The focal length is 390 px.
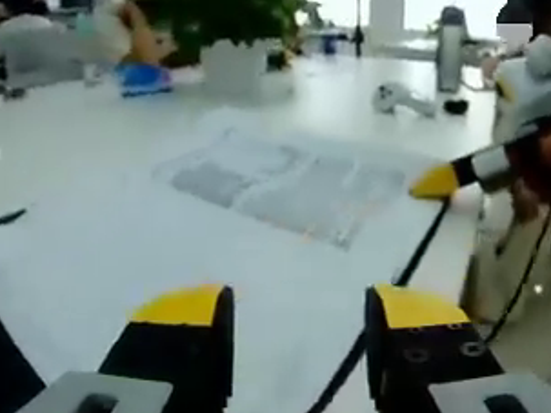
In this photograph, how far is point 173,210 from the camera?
0.327 metres

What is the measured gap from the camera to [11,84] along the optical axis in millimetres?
2048

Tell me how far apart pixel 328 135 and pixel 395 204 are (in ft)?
0.822

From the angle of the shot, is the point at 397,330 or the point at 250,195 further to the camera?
the point at 250,195

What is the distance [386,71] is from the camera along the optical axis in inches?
51.18

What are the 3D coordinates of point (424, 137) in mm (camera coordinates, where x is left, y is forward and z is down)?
(-231, 558, -101)

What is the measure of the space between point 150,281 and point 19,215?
0.176 meters

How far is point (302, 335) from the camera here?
20.3cm

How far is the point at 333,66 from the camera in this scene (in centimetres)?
141.2

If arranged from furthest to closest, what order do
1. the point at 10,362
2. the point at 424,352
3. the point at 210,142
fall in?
the point at 210,142
the point at 10,362
the point at 424,352

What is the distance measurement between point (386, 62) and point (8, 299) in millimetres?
1740

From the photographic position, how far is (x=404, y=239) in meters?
0.283

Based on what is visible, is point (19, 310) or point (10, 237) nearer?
point (19, 310)

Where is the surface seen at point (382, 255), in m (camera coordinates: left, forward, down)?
(-0.075, 0.264, 0.036)

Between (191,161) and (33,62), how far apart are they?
7.416 feet

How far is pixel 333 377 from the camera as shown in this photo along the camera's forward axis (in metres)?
0.184

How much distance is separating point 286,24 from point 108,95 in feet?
1.561

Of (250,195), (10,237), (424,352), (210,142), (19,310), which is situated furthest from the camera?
(210,142)

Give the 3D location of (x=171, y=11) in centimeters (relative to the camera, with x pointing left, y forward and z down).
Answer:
(22.1, 70.1, -39.2)

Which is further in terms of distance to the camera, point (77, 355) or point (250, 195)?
point (250, 195)

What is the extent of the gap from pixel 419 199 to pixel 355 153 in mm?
136

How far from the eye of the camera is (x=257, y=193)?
1.171ft

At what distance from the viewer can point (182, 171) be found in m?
0.401
